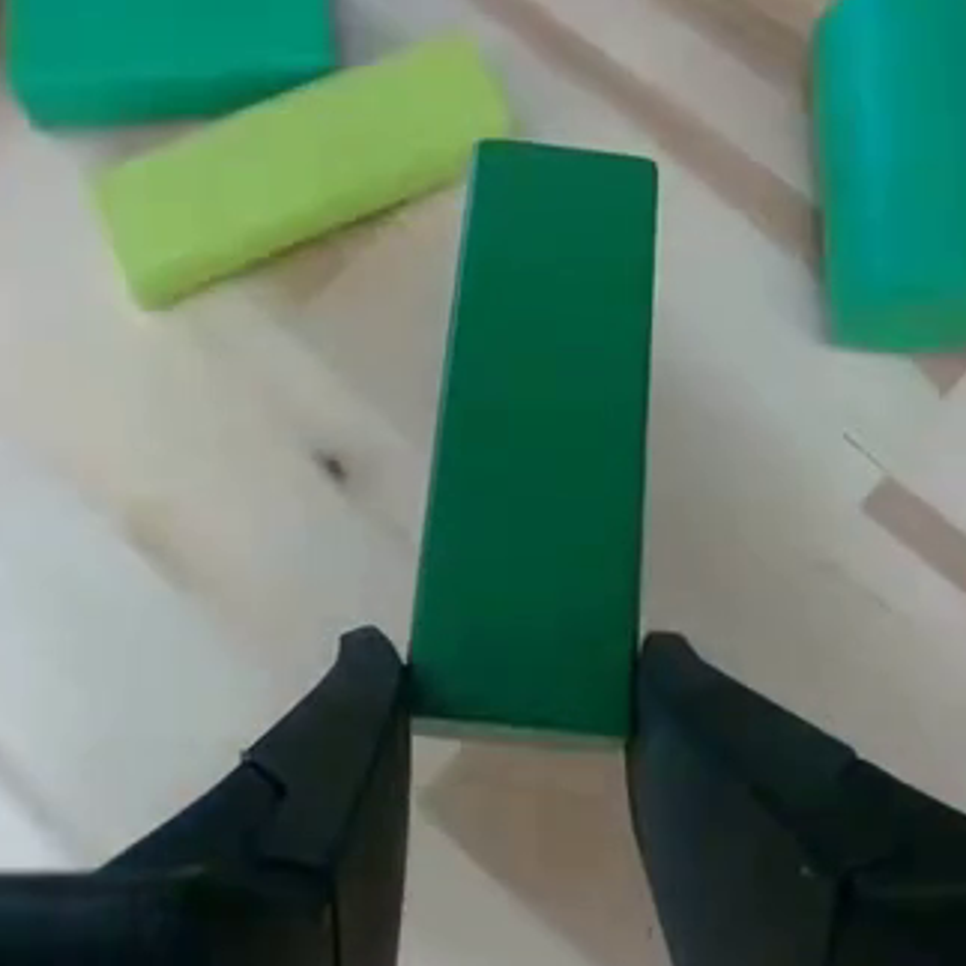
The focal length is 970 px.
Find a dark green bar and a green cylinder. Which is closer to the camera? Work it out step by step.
Dark green bar: at (536, 503), depth ≈ 11.4 cm
Green cylinder: at (907, 100), depth ≈ 16.1 cm
Compare the depths: 11.4 < 16.1
Answer: dark green bar
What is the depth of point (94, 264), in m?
0.181
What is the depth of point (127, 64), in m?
0.175
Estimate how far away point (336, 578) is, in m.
0.168
